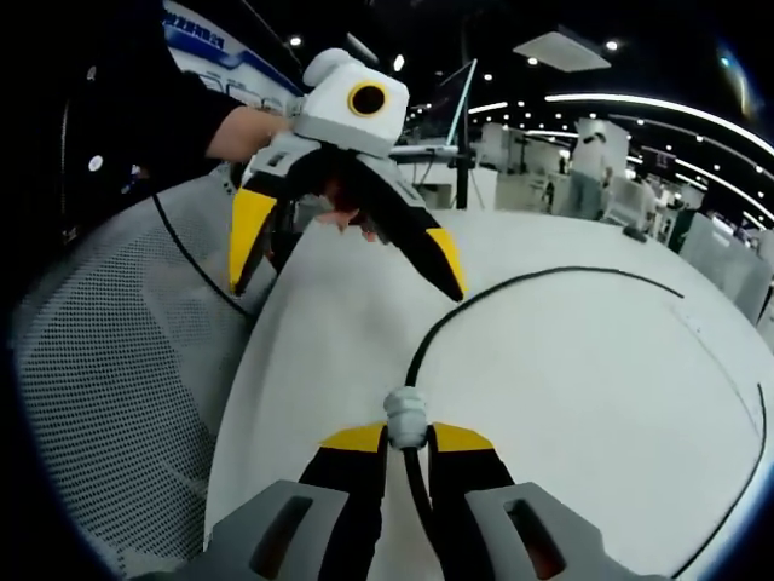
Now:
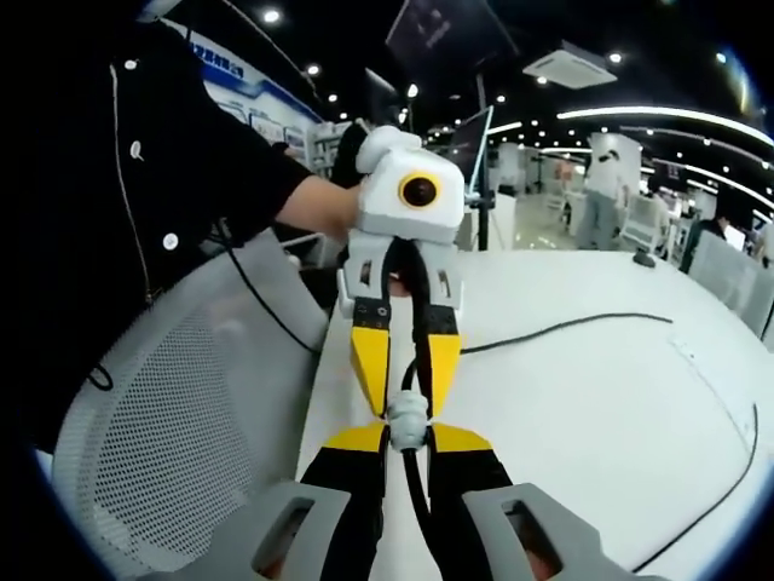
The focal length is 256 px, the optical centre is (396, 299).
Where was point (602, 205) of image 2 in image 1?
[586, 186]
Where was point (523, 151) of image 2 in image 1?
[507, 132]
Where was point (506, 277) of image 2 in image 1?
[484, 236]
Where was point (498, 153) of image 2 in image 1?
[482, 132]
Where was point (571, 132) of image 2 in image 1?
[558, 115]
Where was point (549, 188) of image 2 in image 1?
[532, 168]
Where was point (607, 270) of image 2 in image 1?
[595, 238]
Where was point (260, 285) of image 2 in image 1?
[191, 230]
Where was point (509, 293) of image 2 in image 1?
[488, 250]
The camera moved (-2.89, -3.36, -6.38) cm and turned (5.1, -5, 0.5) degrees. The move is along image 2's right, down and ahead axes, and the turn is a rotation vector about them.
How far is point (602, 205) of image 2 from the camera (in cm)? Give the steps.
In image 1: (586, 186)
Lens distortion: too large to triangulate
Estimated depth ≈ 213.3 cm
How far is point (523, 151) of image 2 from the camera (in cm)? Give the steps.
In image 1: (507, 132)
Lens distortion: too large to triangulate
Estimated depth ≈ 423.6 cm
